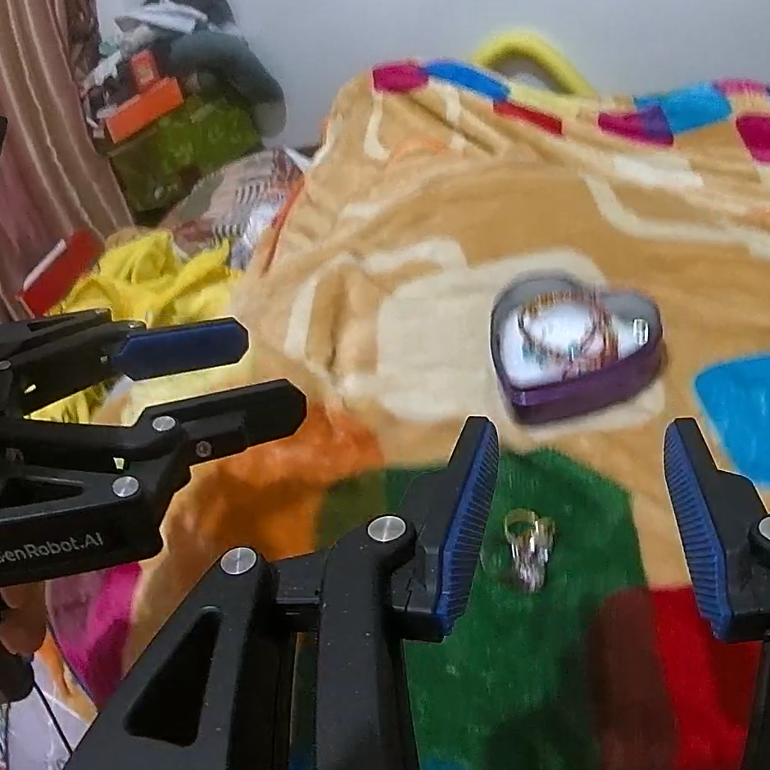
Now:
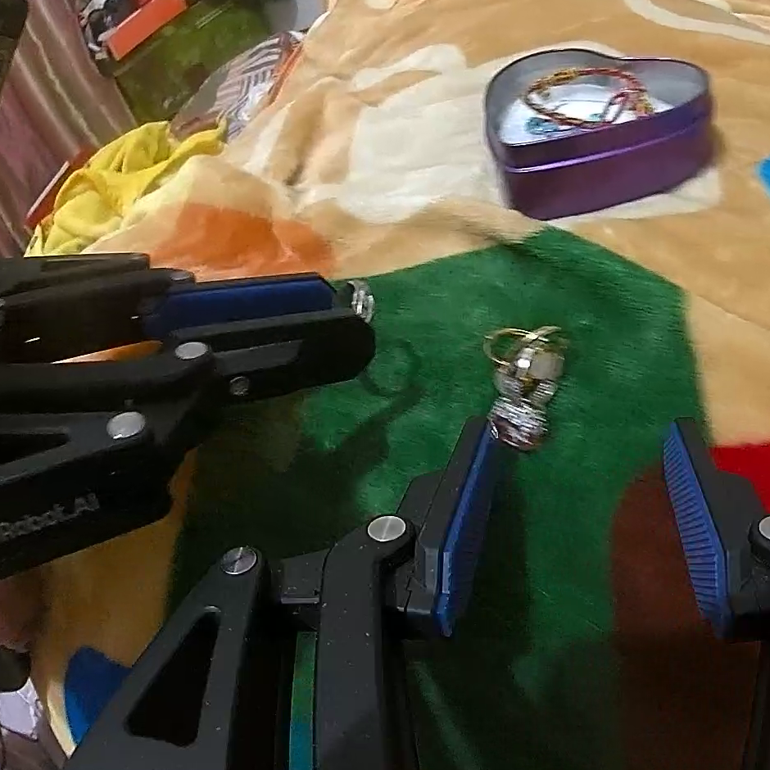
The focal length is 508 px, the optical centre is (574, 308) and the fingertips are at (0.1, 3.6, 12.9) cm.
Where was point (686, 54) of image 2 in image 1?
[646, 268]
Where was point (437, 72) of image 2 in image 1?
[443, 267]
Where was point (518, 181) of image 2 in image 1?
[517, 395]
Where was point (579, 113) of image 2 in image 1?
[561, 341]
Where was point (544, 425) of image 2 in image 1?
[543, 579]
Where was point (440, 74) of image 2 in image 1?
[446, 271]
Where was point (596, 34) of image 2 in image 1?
[574, 245]
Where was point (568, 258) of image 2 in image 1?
[556, 467]
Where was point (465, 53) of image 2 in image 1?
[466, 251]
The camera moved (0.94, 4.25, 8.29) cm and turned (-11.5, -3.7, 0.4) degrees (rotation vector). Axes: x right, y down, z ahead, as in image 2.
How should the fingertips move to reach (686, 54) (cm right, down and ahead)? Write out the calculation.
Match in image 1: (646, 268)
Lens distortion: too large to triangulate
Depth by eye ≈ 26.3 cm
Right of the camera ≈ 6.5 cm
Down from the camera ≈ -14.8 cm
Offset = (right, down, depth) - fingertips = (6.5, -14.8, 26.3) - (0.1, 3.6, 12.9) = (6.4, -18.4, 13.4) cm
Between the fingers? no
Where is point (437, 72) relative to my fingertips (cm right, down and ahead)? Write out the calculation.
Match in image 1: (443, 267)
Lens distortion: too large to triangulate
Depth by eye ≈ 28.3 cm
Right of the camera ≈ -8.5 cm
Down from the camera ≈ -14.7 cm
Offset = (right, down, depth) - fingertips = (-8.5, -14.7, 28.3) - (0.1, 3.6, 12.9) = (-8.6, -18.3, 15.4) cm
Between the fingers? no
